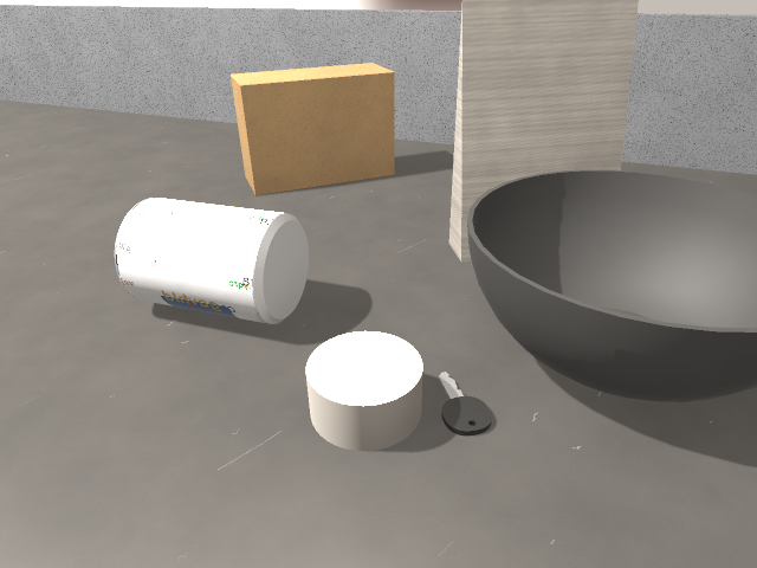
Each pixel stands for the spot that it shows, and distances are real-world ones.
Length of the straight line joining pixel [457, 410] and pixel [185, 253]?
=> 19 cm.
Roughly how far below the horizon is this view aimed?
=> 31 deg.
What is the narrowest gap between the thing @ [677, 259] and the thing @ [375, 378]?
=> 5 cm.
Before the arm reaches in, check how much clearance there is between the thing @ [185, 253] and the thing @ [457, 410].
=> 11 cm.
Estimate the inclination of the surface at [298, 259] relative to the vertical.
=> 0 deg.
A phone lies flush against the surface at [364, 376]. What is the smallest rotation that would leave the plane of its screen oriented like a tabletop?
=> 0 deg.
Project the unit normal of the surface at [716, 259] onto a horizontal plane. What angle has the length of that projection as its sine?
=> 61 deg.
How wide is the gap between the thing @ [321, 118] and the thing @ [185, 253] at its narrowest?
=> 16 cm.
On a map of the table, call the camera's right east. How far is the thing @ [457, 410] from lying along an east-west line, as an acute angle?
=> 76 deg.
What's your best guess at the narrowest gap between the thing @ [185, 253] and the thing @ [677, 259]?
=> 11 cm.
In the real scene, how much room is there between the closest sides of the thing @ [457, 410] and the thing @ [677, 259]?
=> 4 cm.
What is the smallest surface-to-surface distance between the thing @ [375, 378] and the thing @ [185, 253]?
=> 6 cm.
